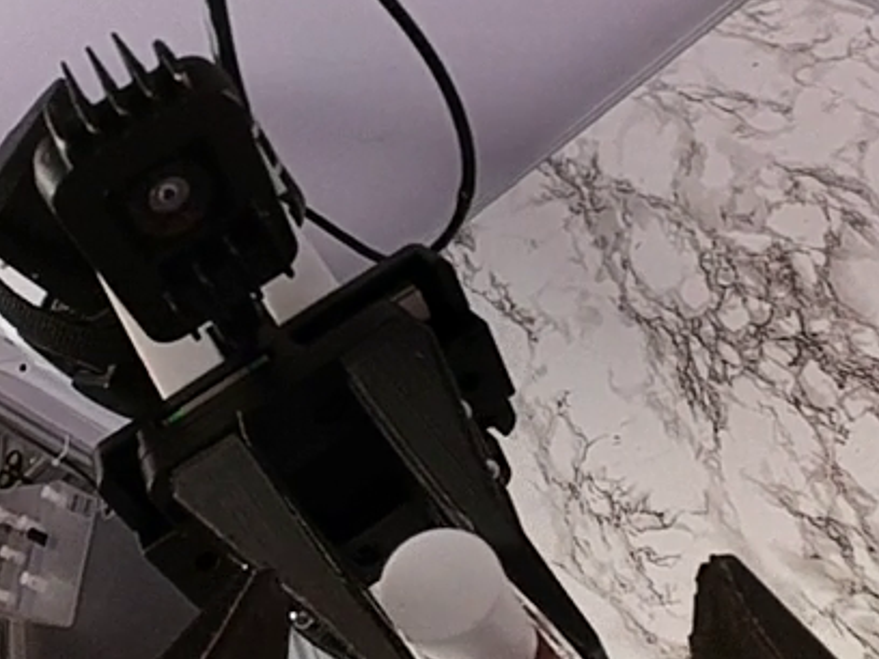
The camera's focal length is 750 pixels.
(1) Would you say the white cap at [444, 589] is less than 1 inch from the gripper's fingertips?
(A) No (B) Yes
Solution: B
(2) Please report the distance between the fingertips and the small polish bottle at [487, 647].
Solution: 0.006 metres
